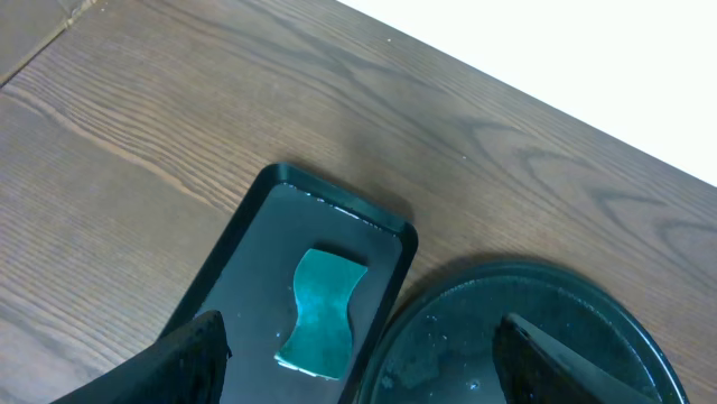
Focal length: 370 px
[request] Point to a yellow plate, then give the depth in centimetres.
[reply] I can't find the yellow plate in this picture.
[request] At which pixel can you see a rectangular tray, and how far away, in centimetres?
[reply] (242, 269), 39.6 centimeters
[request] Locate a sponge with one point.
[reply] (322, 311)
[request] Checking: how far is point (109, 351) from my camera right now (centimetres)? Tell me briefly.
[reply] About 35.7 centimeters from the camera.
